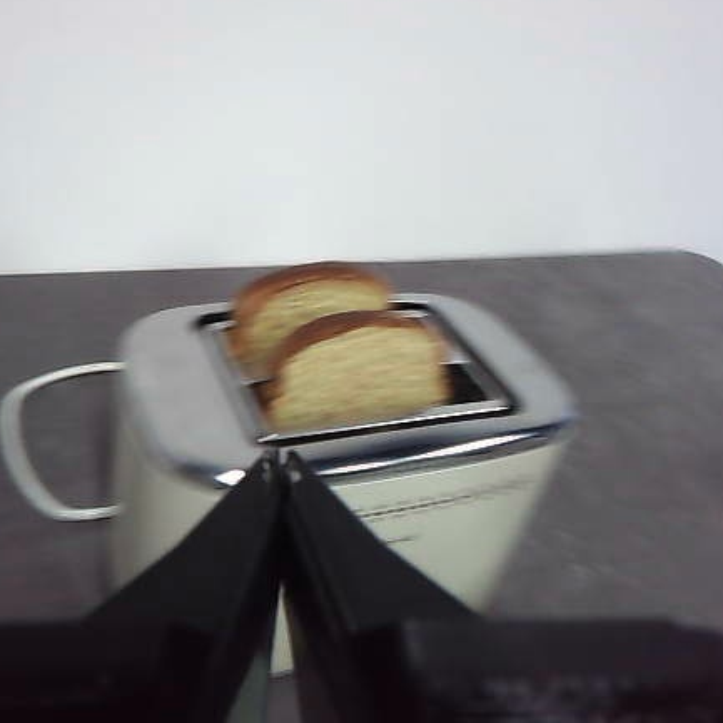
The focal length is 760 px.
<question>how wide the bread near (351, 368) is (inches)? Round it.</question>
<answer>roughly 2 in</answer>
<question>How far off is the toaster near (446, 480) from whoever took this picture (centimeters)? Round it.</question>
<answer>roughly 39 cm</answer>
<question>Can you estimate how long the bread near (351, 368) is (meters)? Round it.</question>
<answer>roughly 0.09 m</answer>
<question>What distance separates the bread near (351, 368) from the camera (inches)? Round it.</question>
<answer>roughly 15 in</answer>
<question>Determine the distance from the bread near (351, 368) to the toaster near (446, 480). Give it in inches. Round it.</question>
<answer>roughly 3 in</answer>
